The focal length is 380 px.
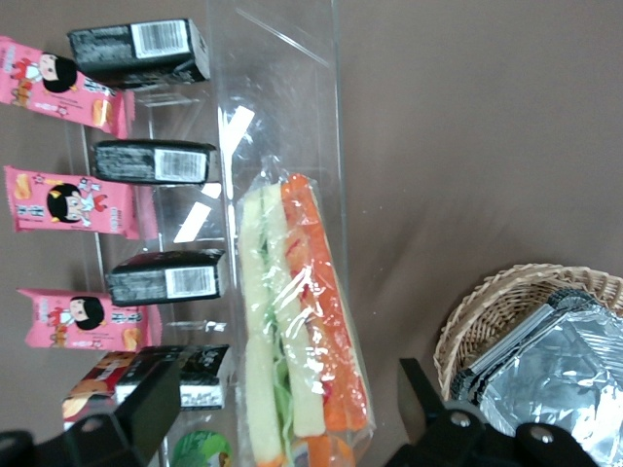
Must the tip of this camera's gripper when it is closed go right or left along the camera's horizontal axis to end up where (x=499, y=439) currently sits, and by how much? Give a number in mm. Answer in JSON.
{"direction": "right", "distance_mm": 57}

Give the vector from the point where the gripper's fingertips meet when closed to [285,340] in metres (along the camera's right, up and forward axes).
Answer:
(-0.004, 0.005, 0.015)

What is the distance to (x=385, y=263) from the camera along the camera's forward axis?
397 mm

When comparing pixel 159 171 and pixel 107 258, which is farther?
pixel 107 258

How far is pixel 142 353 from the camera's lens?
0.290 m

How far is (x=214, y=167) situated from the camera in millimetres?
247

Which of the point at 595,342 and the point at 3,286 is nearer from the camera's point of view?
the point at 595,342

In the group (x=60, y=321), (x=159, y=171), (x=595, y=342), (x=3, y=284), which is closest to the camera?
(x=159, y=171)

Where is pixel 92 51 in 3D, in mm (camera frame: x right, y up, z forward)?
(-136, 112, 226)

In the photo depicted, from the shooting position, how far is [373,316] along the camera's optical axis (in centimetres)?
40.5

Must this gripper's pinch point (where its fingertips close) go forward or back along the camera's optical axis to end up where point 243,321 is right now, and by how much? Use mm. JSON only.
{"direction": "forward", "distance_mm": 39}

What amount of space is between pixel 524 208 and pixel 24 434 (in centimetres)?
42.5

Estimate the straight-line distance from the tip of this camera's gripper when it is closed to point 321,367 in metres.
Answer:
0.015

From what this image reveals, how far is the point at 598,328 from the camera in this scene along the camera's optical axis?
1.107ft

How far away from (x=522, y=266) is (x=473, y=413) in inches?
12.91

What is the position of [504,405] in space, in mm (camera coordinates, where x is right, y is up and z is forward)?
(186, -169, 366)

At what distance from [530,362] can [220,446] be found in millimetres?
296

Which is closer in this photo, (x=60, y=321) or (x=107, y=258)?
(x=60, y=321)

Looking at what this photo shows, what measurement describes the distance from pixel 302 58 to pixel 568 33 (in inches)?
10.42

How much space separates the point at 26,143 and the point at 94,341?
8.28 inches

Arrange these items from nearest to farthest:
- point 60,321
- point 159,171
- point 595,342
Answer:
point 159,171
point 60,321
point 595,342

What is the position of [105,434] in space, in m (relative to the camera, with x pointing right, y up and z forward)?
(-0.052, -0.050, 0.092)

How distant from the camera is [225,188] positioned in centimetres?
24.3

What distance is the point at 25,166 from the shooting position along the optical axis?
0.372 metres

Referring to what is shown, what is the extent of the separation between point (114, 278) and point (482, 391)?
1.022 ft

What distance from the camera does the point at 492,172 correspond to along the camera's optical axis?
0.386m

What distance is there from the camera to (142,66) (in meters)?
0.233
